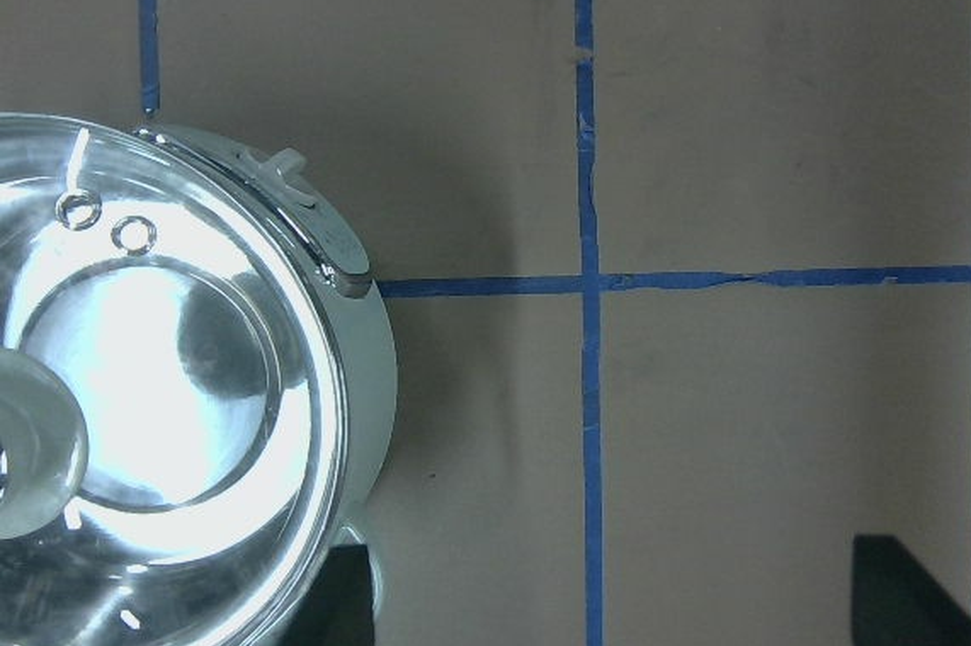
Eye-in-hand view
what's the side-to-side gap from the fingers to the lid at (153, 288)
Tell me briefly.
Estimate: 21.4 cm to the left.
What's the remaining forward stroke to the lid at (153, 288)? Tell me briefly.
Something like 24.5 cm.
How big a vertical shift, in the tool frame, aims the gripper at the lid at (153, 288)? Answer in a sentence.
Offset is 2.8 cm up.
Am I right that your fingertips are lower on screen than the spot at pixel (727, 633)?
No.
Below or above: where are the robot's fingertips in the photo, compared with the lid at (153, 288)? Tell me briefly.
In the photo, the robot's fingertips are below the lid at (153, 288).
